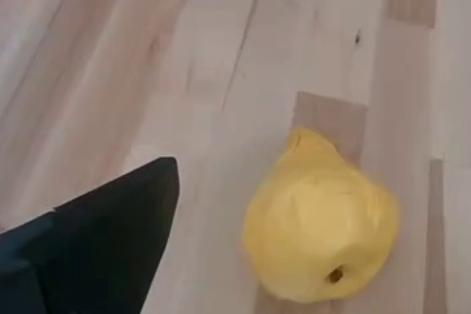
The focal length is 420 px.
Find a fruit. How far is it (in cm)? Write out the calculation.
Position in the image: (322, 214)
Opposite edges: (278, 296), (355, 168)
Apparent size = √((355 − 278)² + (296 − 168)²) = 149 px
Physical size ≈ 6.6 cm
Distance = focal length × physical size ÷ apparent size = 420 × 6.6 ÷ 149 = 18.6 cm
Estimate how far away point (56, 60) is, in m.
0.26
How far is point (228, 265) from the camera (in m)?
0.22
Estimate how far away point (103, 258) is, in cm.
7.2
